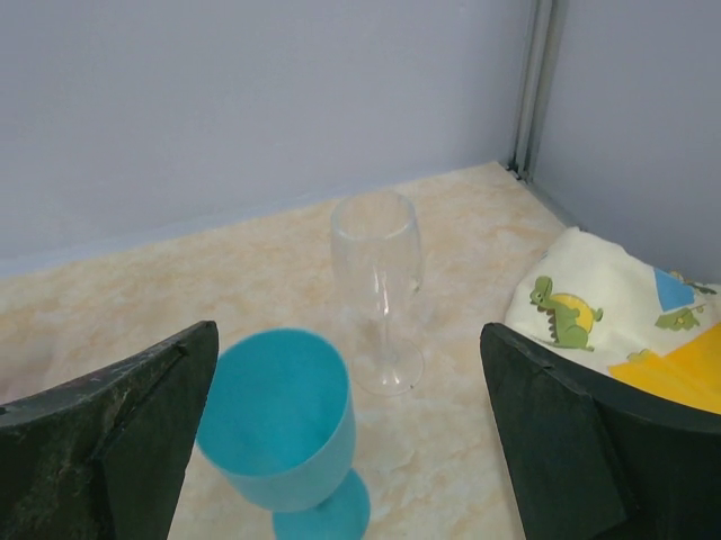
[INFO] sensor-to-surface at column 377, row 403 distance: 39.4 cm
[INFO] the surface at column 377, row 403 → the surface at column 568, row 387 length: 31.7 cm
[INFO] distance camera to the surface at column 568, row 387: 9.2 cm
[INFO] the surface at column 504, row 92 depth (from camera): 62.9 cm
[INFO] more distant of the surface at column 76, row 374 / the surface at column 241, row 225: the surface at column 241, row 225
